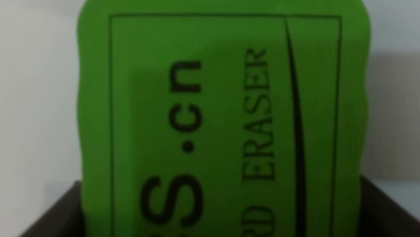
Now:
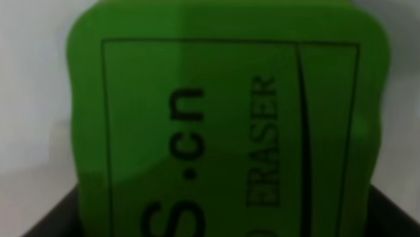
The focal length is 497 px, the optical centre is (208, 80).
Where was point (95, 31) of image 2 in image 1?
moved
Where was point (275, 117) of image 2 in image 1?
moved
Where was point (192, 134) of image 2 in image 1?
moved
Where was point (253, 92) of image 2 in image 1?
moved
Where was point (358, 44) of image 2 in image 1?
moved
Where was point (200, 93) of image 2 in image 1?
moved
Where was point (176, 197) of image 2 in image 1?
moved
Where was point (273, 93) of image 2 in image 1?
moved
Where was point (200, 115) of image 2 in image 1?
moved
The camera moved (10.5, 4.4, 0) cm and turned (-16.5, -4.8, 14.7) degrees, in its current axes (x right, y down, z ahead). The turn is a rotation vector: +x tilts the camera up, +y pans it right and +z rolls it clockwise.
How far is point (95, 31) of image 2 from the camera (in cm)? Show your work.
In image 1: it moved, so can't triangulate
Depth by eye: about 8.3 cm
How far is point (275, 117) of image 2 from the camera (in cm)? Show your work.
In image 1: it moved, so can't triangulate
Depth by eye: about 8.7 cm
